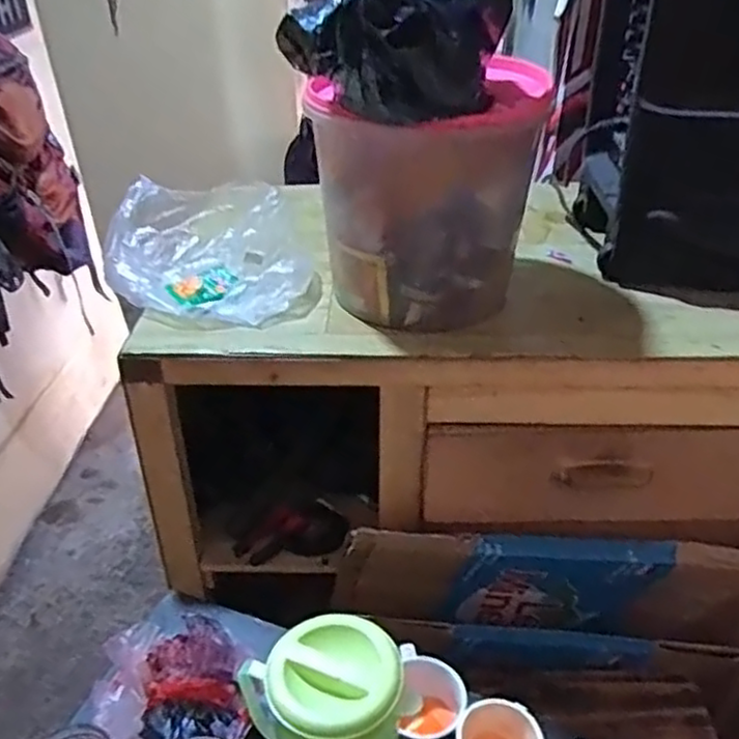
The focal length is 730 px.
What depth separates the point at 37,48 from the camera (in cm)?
241.2

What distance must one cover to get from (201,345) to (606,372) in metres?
0.45

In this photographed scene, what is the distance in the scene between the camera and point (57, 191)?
77.49 inches

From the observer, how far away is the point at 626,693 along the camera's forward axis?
0.92 metres

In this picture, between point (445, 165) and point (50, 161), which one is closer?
point (445, 165)

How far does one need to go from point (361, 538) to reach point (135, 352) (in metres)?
0.32

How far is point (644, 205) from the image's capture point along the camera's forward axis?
34.07 inches

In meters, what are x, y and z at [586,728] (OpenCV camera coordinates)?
(0.263, 0.437, 0.886)

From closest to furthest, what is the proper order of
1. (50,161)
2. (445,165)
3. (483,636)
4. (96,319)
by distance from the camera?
1. (445,165)
2. (483,636)
3. (50,161)
4. (96,319)

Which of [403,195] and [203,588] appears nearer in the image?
[403,195]

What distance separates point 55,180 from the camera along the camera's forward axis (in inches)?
77.69

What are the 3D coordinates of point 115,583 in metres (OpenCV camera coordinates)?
(-0.691, 0.581, 1.959)

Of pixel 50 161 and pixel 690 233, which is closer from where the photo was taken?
pixel 690 233

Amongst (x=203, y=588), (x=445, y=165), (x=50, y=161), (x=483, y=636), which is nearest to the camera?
(x=445, y=165)

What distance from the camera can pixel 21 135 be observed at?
1788 mm

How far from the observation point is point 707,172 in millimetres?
817

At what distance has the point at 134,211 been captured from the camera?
948mm

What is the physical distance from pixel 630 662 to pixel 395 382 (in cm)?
49.0

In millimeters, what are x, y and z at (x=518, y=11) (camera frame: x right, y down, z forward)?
(334, -801, 1676)

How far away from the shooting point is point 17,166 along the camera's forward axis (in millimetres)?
1814

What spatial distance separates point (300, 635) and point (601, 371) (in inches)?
16.87

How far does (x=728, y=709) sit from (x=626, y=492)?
368mm

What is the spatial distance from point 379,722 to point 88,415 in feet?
7.29
